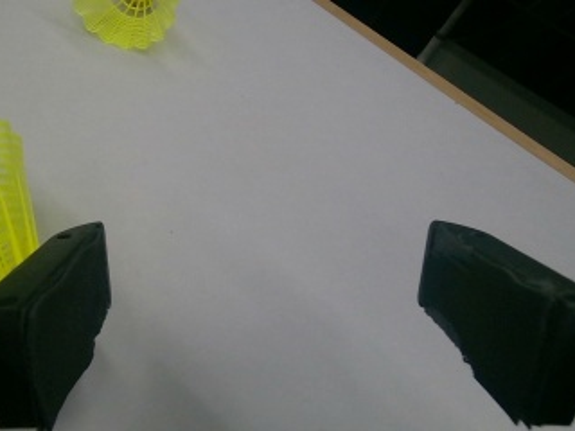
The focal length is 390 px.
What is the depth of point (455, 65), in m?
1.49
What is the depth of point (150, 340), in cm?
14.3
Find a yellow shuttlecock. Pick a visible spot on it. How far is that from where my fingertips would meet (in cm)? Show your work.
Where the fingertips would meet: pixel (261, 238), depth: about 11.2 cm
Yellow shuttlecock: pixel (130, 22), depth: about 25.0 cm
Forward = object depth - fingertip depth = 25.0 - 11.2 = 13.8 cm
Right of the fingertips: about -7.4 cm
Down from the fingertips: about -13.1 cm
Distance = sqrt(forward^2 + right^2 + down^2) = sqrt(13.8^2 + (-7.4)^2 + (-13.1)^2) = 20.4 cm
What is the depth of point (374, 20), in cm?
162.5
